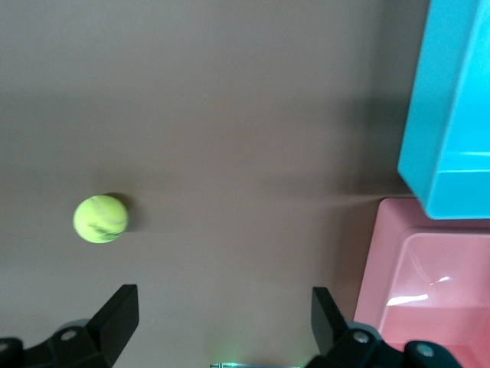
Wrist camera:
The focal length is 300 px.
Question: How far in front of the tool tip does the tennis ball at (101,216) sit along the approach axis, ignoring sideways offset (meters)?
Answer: 0.233 m

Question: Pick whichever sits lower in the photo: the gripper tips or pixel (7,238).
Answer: The gripper tips

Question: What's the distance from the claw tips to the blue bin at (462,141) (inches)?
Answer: 15.2 in

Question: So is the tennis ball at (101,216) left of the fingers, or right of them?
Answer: Left

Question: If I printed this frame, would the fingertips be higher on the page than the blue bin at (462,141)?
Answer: No

